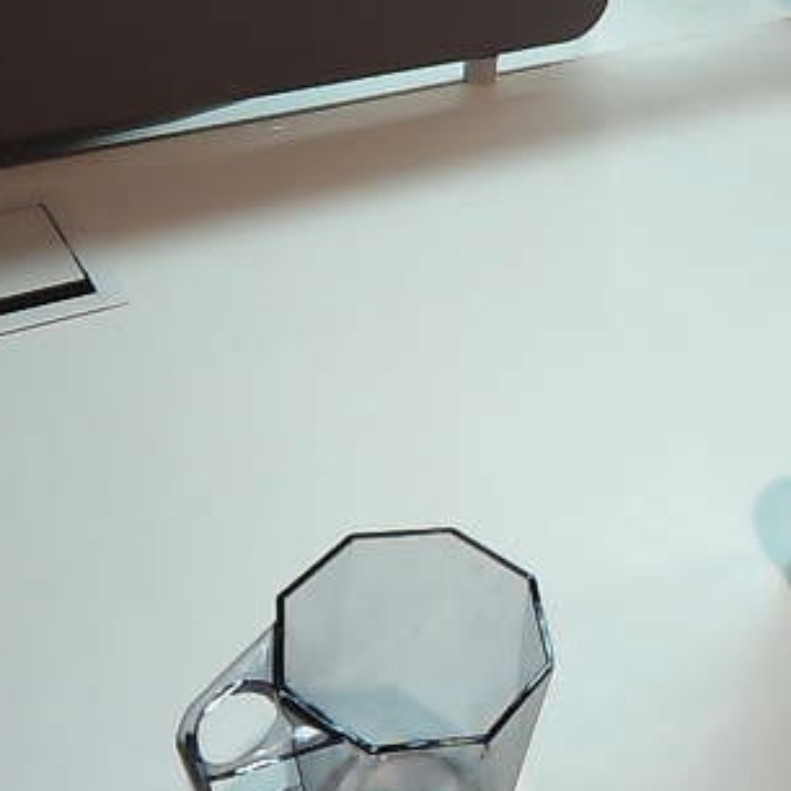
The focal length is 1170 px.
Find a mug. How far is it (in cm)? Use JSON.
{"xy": [401, 668], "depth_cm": 39.4}
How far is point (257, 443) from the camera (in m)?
0.531
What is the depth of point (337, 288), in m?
0.630
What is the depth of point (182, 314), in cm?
59.8
